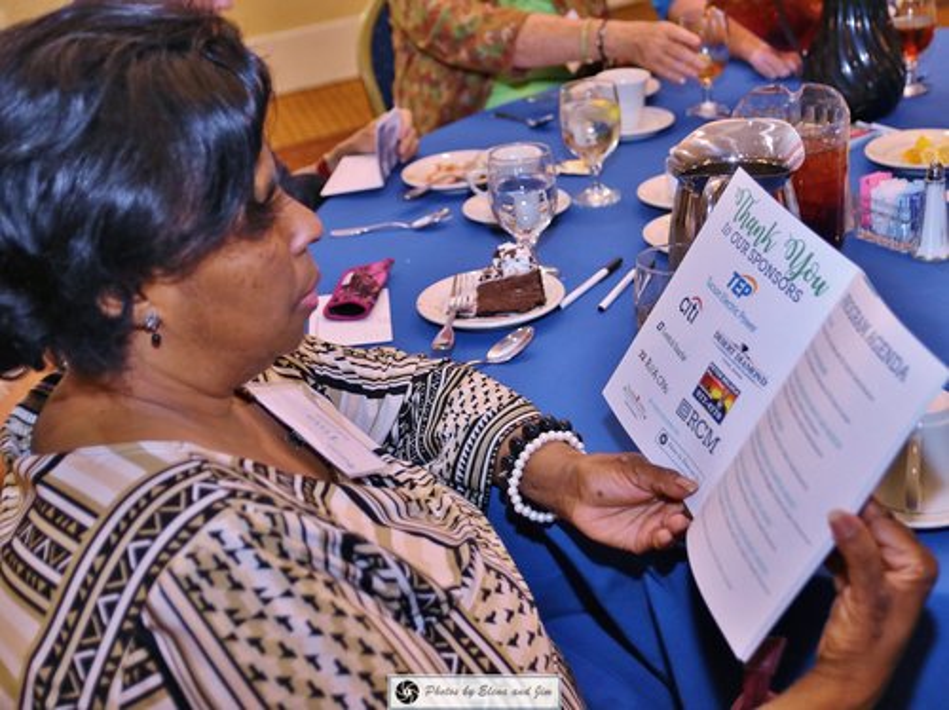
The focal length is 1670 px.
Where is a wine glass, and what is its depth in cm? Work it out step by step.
Position in the image: (591, 131)
Endpoints: (585, 80), (598, 205)
Size in pixels = √((598 - 585)² + (205 - 80)²) = 126 px
Actual size ≈ 17.4 cm
Depth = focal length × actual size / size in pixels = 1670 × 17.4 / 126 = 230.6 cm
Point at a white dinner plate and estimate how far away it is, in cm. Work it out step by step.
Position in the image: (486, 321)
Endpoints: (416, 308), (562, 298)
Size in pixels = √((562 - 416)² + (308 - 298)²) = 146 px
Actual size ≈ 18.1 cm
Depth = focal length × actual size / size in pixels = 1670 × 18.1 / 146 = 207.0 cm
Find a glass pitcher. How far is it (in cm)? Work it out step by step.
Position in the image: (818, 150)
Endpoints: (782, 86), (841, 245)
Size in pixels = √((841 - 782)² + (245 - 86)²) = 170 px
Actual size ≈ 20.2 cm
Depth = focal length × actual size / size in pixels = 1670 × 20.2 / 170 = 198.4 cm
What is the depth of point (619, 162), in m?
2.435
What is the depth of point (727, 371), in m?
1.530
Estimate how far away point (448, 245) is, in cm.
226.1
